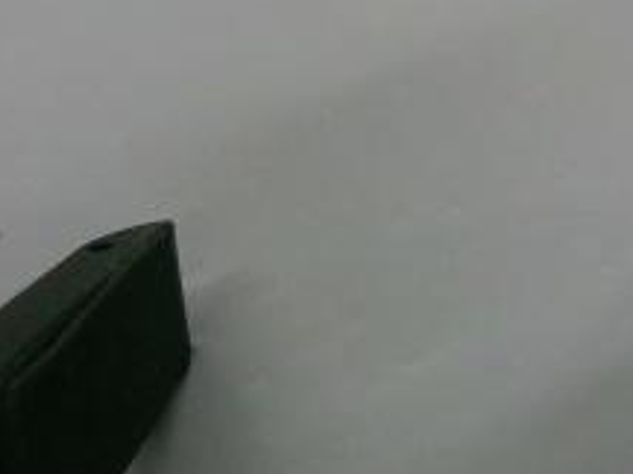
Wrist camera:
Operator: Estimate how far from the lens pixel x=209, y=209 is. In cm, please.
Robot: 11.7
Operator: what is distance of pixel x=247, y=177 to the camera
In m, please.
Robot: 0.119
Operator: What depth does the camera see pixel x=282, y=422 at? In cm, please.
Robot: 10.0
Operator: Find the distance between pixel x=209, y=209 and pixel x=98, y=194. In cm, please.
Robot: 2.0
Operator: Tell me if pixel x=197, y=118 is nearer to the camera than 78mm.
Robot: Nope
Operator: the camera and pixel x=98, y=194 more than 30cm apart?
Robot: Nope
